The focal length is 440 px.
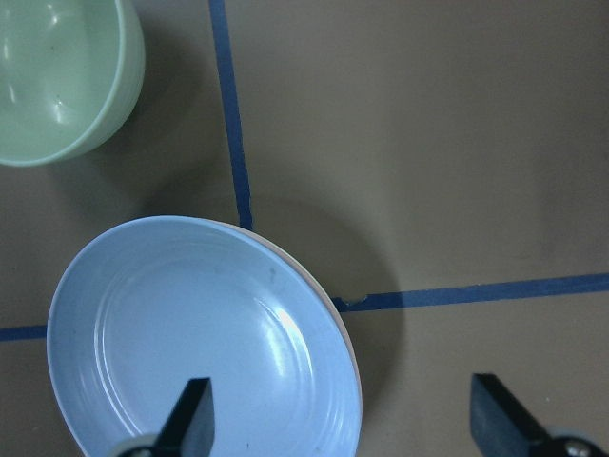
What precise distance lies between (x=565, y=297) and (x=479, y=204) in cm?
7.1

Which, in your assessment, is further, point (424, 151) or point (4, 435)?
point (4, 435)

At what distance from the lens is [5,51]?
290mm

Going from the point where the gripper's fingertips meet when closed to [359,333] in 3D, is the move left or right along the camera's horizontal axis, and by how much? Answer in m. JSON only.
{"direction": "right", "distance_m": 0.021}

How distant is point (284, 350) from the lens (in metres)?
0.28

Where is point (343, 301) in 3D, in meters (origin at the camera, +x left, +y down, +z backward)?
(-0.023, 0.045, -0.274)

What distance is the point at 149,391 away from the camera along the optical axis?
0.982 feet

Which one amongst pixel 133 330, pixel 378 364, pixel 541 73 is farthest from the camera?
pixel 133 330

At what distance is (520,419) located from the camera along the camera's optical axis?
0.12 meters

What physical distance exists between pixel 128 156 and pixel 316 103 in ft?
0.43

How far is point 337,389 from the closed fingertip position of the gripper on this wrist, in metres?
0.11

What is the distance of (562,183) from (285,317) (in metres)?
0.18

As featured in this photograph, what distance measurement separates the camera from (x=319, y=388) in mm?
270

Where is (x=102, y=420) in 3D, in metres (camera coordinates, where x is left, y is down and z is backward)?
(0.138, 0.129, -0.298)

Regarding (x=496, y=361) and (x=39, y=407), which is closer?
(x=496, y=361)

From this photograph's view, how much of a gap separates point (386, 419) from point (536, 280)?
0.402 feet

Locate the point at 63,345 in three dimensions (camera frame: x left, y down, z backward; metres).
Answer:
(0.158, 0.076, -0.287)

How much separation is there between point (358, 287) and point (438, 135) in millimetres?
101

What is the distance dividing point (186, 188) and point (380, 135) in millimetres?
129

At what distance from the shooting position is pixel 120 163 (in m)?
0.30

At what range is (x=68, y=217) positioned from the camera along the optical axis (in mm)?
312

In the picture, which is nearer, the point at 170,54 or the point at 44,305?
the point at 170,54

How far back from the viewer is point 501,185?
25.1 cm

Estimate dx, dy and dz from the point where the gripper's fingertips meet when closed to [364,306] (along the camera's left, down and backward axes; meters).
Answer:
(-0.024, -0.010, -0.112)

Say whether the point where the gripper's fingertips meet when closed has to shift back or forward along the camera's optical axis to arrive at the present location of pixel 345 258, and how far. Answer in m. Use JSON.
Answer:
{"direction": "forward", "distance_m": 0.112}

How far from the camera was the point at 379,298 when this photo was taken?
0.885 ft

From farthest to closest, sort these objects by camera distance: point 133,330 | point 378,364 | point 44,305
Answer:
point 44,305, point 133,330, point 378,364
